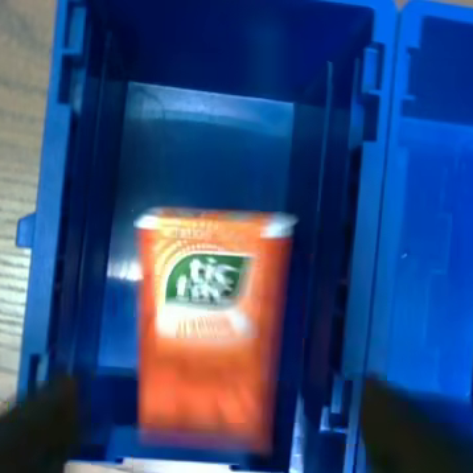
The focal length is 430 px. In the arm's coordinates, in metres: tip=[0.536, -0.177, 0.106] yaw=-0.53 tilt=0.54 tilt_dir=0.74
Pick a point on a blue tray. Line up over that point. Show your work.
Blue tray: pixel (416, 138)
Spot straight below the gripper: (192, 346)
Offset right in the image ≈ 0.108 m
Offset up in the image ≈ 0.090 m
Image right, in the arm's axes = (cos(yaw), sin(yaw)) = (cos(-0.53), sin(-0.53)) = (0.863, -0.506)
Image up, in the arm's axes = (-sin(yaw), cos(yaw)) = (0.506, 0.863)
Move = offset right × image right + offset up × image up = 0.108 × (0.863, -0.506) + 0.090 × (0.506, 0.863) = (0.139, 0.023) m
Goal = tip + move = (0.536, -0.177) + (0.139, 0.023) = (0.675, -0.154) m
Distance to move = √(0.139² + 0.023²) = 0.141 m
Lined up before moving (within 0.02 m)? 0.141 ≥ 0.02, so no
